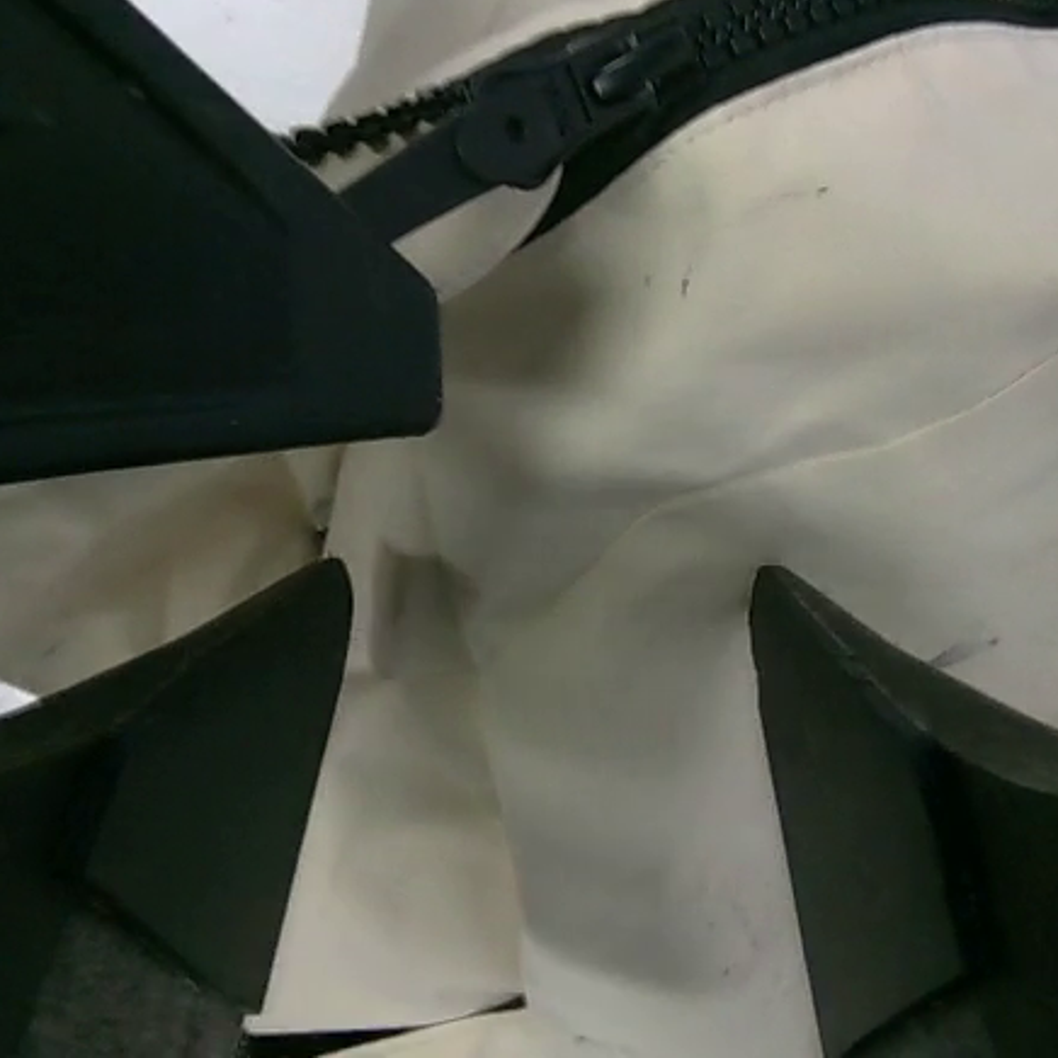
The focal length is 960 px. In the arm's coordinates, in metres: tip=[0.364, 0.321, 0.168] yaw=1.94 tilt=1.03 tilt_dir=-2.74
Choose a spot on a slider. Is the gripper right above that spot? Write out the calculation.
Slider: at (598, 76)
Going straight down, the gripper lands at: (553, 590)
Gap right in the picture ≈ 0.010 m
Gap up in the picture ≈ 0.066 m
Picture right, in the arm's axes = (cos(yaw), sin(yaw)) = (cos(1.94), sin(1.94)) = (-0.361, 0.933)
Picture up, in the arm's axes = (-sin(yaw), cos(yaw)) = (-0.933, -0.361)
Move = gap right · picture right + gap up · picture up = 0.010 · (-0.361, 0.933) + 0.066 · (-0.933, -0.361) = (-0.065, -0.014) m
Target = tip + move = (0.364, 0.321) + (-0.065, -0.014) = (0.299, 0.307) m
Length of the move = √((-0.065)² + (-0.014)²) = 0.066 m
Lined up (within 0.02 m)? 0.066 ≥ 0.02, so no
